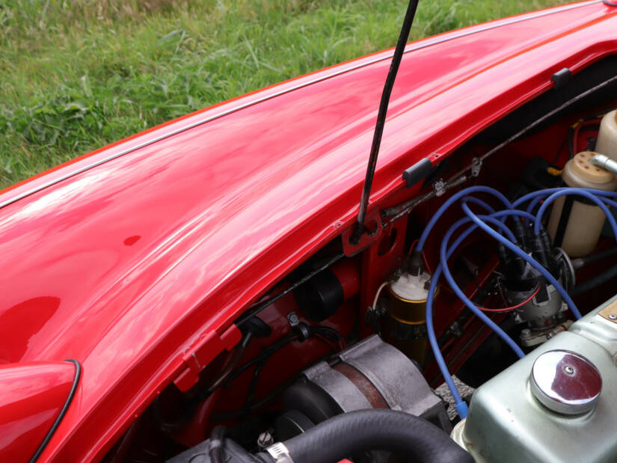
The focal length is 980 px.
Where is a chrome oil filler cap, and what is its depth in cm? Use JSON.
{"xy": [565, 382], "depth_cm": 85.0}
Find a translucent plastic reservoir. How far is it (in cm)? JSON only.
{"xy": [580, 211], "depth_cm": 116.9}
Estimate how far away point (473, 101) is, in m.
1.115
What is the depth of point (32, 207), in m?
1.077
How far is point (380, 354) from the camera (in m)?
0.977
